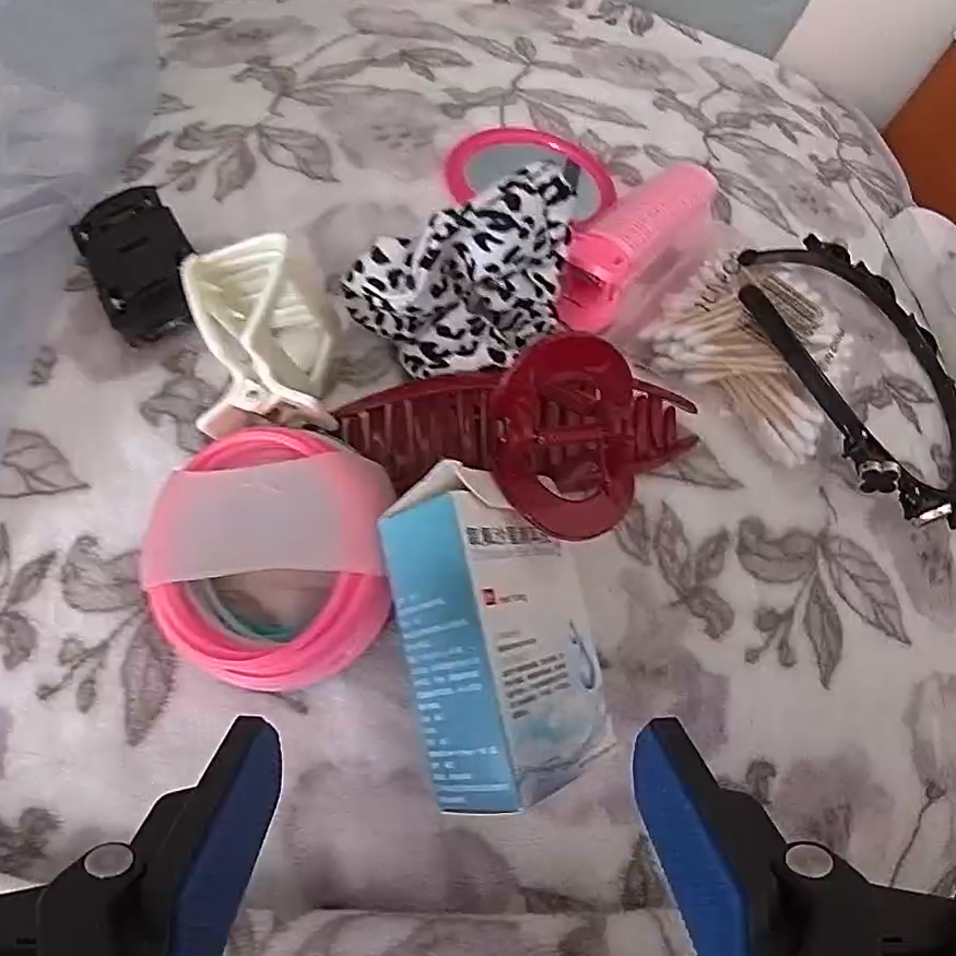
**Please identify which of the leopard-print scrunchie at (457, 271) and the pink roller at (637, 244) is nearest the camera.
[A] the pink roller [B] the leopard-print scrunchie**
B

**Give me a length estimate for the light-blue carton at (500, 659).
[A] 104 mm [B] 71 mm**
B

**what depth is the light-blue carton at (500, 659) at
[A] 138 mm [B] 86 mm**
A

**For the log: distance between the pink roller at (637, 244) and the light-blue carton at (500, 659)?
[A] 162 mm [B] 96 mm**
A

